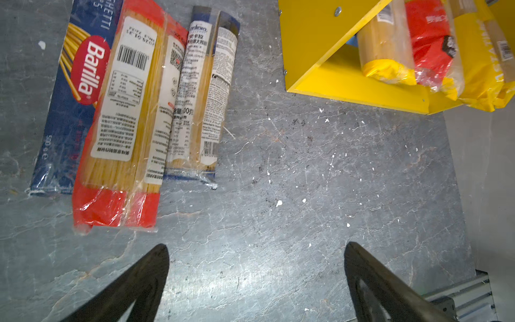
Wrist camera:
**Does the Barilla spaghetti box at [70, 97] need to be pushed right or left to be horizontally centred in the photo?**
Right

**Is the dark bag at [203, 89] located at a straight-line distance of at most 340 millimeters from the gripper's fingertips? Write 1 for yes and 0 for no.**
1

